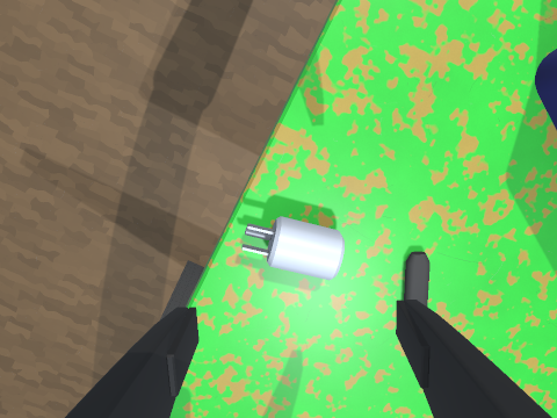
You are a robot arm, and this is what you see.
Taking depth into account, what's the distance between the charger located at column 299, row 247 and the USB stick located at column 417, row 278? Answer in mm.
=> The distance is about 84 mm.
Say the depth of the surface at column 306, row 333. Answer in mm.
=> Estimated at 298 mm.
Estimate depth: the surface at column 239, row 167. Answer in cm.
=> The surface at column 239, row 167 sits about 102 cm away.
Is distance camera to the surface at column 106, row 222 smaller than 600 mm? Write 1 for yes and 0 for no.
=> 0
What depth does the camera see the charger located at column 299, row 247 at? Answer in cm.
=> It's about 25 cm away.
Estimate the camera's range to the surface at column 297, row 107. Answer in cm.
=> Roughly 26 cm.
